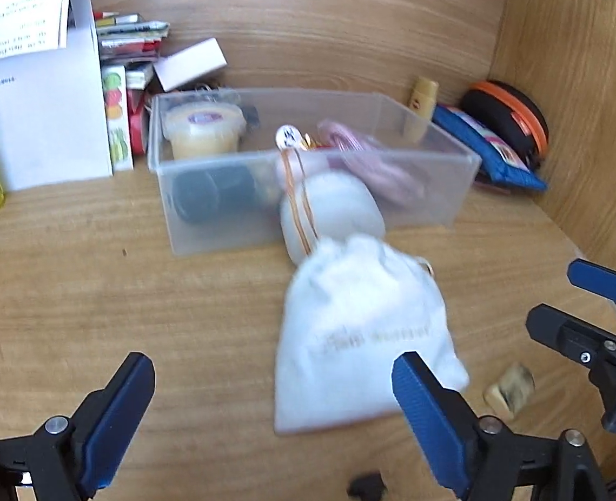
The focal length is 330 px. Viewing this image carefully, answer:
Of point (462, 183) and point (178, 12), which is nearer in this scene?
point (462, 183)

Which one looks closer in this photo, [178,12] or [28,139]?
[28,139]

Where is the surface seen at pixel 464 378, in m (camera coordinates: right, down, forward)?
(0.091, 0.071, 0.165)

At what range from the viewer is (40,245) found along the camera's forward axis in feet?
0.651

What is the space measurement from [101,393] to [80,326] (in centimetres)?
11.7

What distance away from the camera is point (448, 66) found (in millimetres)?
433

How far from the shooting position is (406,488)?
0.405ft

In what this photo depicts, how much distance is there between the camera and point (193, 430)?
131 millimetres

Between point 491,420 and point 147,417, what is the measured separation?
0.469ft

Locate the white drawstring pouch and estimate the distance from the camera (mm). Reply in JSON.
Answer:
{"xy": [362, 333], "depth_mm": 155}

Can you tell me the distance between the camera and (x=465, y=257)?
0.270 metres

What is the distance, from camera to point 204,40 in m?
0.331

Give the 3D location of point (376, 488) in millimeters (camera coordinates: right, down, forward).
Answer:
(33, 104, 118)

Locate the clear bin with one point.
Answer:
(306, 164)

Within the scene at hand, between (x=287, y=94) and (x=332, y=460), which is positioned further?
(x=287, y=94)

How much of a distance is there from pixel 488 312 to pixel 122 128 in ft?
1.167

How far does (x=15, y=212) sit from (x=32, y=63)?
0.143 meters

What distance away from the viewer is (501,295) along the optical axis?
0.789 feet

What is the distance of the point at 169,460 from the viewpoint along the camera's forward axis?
0.384ft
